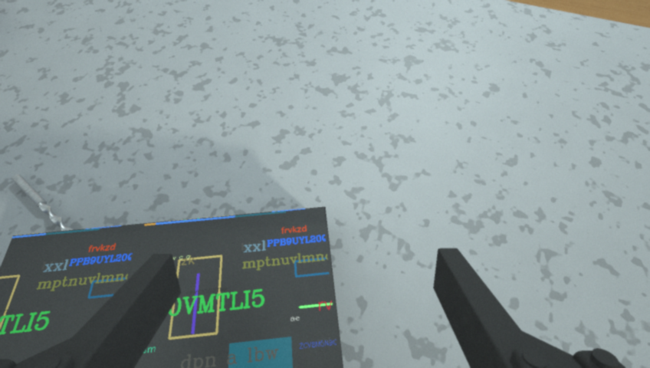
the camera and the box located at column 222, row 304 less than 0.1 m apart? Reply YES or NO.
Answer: NO
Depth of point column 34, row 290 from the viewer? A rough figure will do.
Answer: Close to 0.15 m.
